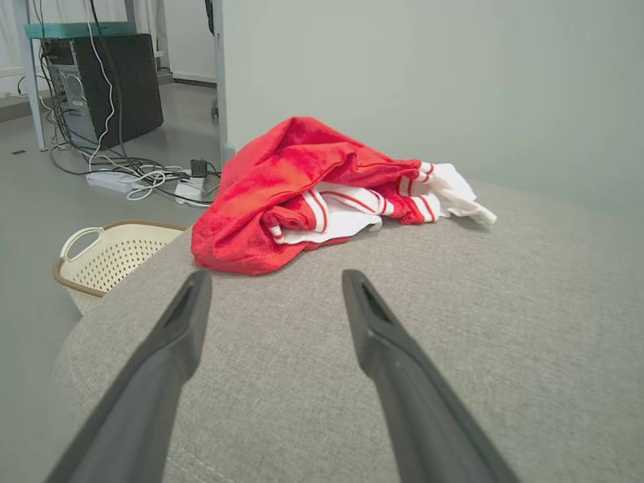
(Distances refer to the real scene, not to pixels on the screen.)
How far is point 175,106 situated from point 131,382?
2277 mm

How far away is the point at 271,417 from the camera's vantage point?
0.178m

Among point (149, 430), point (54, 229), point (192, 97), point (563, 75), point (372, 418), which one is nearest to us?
point (149, 430)

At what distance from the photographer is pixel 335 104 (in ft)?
2.525

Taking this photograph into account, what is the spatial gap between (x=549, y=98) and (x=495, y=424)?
679 mm

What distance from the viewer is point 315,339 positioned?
0.217 m

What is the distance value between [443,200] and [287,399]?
10.25 inches

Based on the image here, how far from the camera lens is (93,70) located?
3.674 ft

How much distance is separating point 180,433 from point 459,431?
0.167 metres

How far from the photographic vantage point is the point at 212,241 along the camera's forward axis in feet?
0.801

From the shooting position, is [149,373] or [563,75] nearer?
[149,373]

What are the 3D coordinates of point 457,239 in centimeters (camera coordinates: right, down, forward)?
(12.5, -0.2, 32.2)

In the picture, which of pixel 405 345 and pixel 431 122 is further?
pixel 431 122

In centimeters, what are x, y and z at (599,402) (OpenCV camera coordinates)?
(16.0, 9.3, 19.6)

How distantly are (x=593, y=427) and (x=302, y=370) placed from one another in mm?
163

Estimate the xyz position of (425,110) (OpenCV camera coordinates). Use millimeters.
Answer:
(214, -274, 724)

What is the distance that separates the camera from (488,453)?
0.056 metres

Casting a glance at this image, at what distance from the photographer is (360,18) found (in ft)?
2.214

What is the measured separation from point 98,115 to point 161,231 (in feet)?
2.804

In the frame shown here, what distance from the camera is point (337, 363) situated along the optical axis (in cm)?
20.5

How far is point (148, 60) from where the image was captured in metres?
1.362

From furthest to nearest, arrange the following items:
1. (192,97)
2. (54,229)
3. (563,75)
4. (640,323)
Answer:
(192,97) → (54,229) → (563,75) → (640,323)

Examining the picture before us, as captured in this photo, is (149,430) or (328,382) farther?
(328,382)
